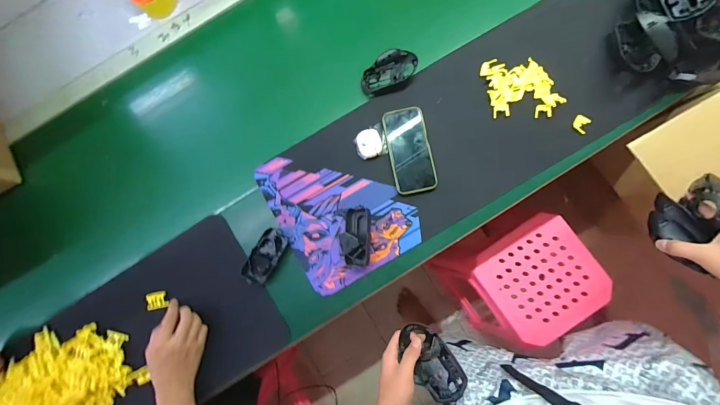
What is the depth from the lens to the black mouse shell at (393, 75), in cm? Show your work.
Edges: (361, 88), (417, 57)
Physical span across the line of sight: about 13.2 cm
Span in pixels = sqrt((417 - 361)^2 + (88 - 57)^2) = 64 px
Focal length: about 310 px
Depth = focal length * physical span / span in pixels = 310 * 13.2 / 64 = 63.9 cm
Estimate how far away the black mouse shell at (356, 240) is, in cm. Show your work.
Edges: (355, 207), (355, 266)
Physical span across the line of sight: about 11.1 cm
Span in pixels = 266 - 207 = 59 px
Depth = focal length * physical span / span in pixels = 310 * 11.1 / 59 = 58.3 cm
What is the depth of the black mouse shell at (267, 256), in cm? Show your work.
Edges: (280, 229), (250, 283)
Physical span across the line of sight: about 12.0 cm
Span in pixels = sqrt((280 - 250)^2 + (283 - 229)^2) = 62 px
Depth = focal length * physical span / span in pixels = 310 * 12.0 / 62 = 60.0 cm
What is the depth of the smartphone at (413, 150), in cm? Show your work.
Edges: (399, 109), (419, 192)
Physical span across the line of sight: about 17.0 cm
Span in pixels = sqrt((419 - 399)^2 + (192 - 109)^2) = 85 px
Depth = focal length * physical span / span in pixels = 310 * 17.0 / 85 = 62.0 cm
